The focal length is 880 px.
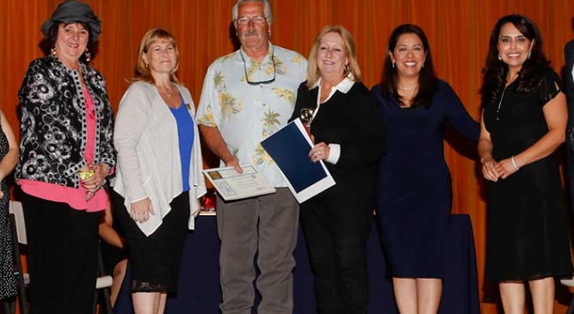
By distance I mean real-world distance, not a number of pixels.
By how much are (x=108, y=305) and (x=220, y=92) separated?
131cm

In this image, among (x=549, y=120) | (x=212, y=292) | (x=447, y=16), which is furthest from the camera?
(x=447, y=16)

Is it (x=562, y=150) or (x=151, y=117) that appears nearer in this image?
(x=151, y=117)

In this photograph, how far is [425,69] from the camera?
437 centimetres

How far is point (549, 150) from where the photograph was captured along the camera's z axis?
4.15 metres

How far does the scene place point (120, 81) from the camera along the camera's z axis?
621cm

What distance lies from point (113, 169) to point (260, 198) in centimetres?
76

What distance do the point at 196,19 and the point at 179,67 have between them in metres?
0.36

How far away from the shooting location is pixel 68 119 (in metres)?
4.23

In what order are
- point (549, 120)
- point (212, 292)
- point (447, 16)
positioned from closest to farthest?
point (549, 120) → point (212, 292) → point (447, 16)

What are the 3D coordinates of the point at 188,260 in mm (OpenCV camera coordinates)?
(-563, 588, 4974)

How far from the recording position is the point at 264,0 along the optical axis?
4572mm

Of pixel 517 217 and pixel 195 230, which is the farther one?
pixel 195 230

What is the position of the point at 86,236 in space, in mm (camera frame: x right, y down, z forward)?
(-989, 391, 4312)

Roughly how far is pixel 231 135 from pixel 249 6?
2.21ft

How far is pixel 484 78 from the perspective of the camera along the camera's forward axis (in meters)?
4.40

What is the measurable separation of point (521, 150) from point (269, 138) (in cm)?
121

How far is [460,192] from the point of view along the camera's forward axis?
616 cm

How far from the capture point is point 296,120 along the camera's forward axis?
421 centimetres

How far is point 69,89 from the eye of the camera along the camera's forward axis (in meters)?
4.27

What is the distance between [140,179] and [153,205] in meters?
0.14

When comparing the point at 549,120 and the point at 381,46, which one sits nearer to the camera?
the point at 549,120

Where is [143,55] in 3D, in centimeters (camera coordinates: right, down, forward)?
(-72, -51, 441)
